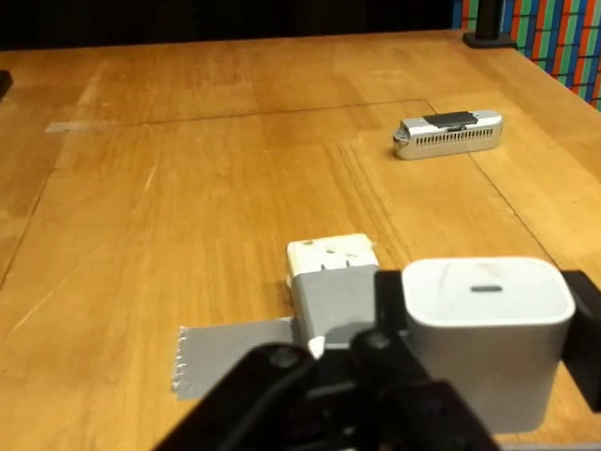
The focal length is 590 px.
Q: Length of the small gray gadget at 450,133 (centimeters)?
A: 8.7 centimeters.
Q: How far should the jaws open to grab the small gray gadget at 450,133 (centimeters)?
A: 3.0 centimeters.
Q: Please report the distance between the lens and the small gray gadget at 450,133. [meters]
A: 0.446 meters.
